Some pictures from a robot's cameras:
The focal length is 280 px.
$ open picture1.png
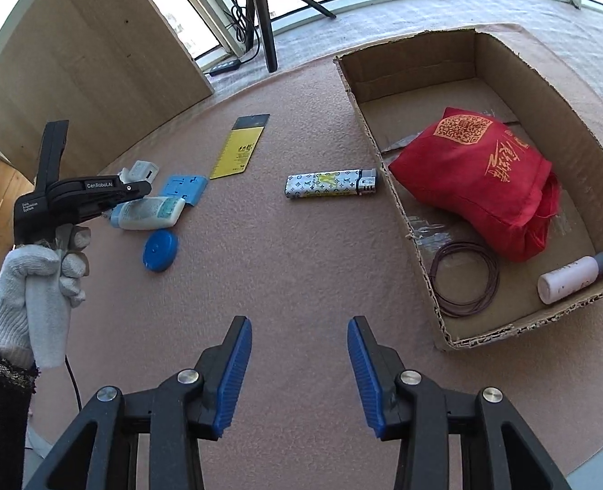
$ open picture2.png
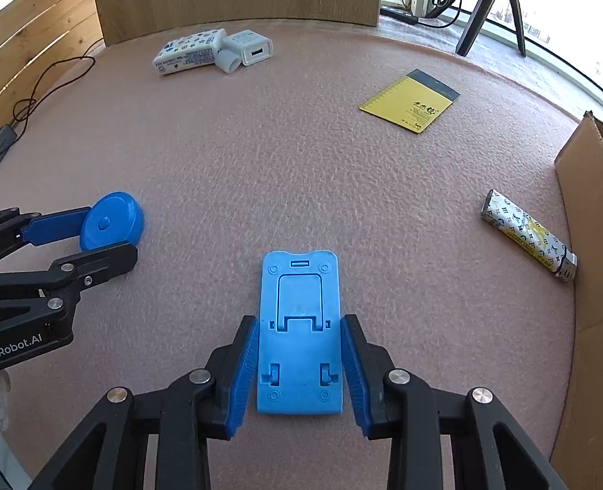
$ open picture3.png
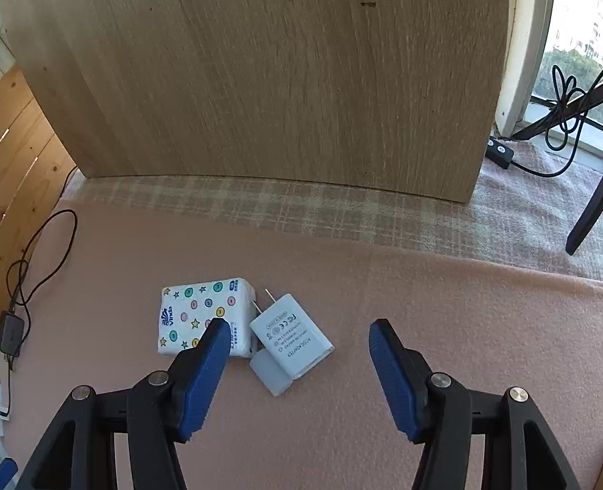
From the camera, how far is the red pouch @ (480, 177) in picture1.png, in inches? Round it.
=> Roughly 6 inches
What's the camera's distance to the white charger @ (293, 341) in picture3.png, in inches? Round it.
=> Roughly 7 inches
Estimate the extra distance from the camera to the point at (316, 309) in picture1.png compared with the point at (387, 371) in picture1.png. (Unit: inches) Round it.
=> Roughly 5 inches
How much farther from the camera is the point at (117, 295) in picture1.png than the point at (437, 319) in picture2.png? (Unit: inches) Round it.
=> 7 inches
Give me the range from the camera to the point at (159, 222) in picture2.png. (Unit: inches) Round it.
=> Roughly 6 inches
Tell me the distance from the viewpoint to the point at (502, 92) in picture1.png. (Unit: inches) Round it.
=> Roughly 8 inches
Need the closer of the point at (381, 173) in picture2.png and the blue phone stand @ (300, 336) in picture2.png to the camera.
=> The blue phone stand @ (300, 336) in picture2.png
